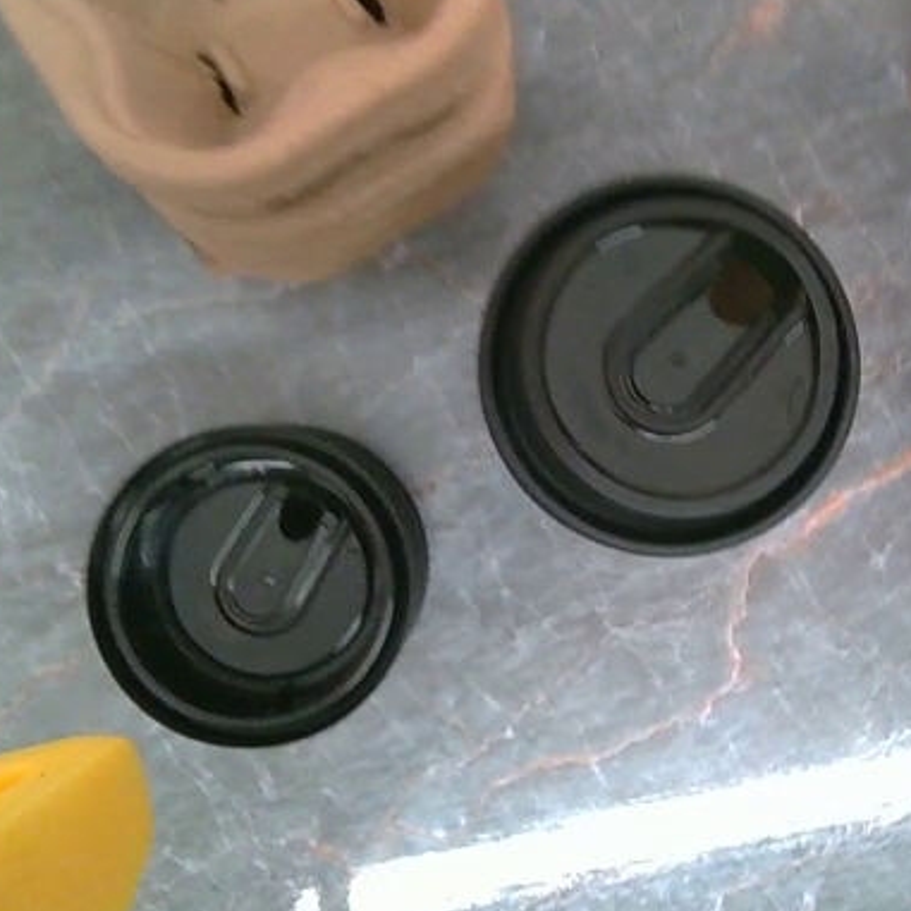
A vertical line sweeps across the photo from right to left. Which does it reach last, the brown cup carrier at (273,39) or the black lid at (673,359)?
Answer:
the brown cup carrier
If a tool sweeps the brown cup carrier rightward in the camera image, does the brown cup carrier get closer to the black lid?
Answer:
yes
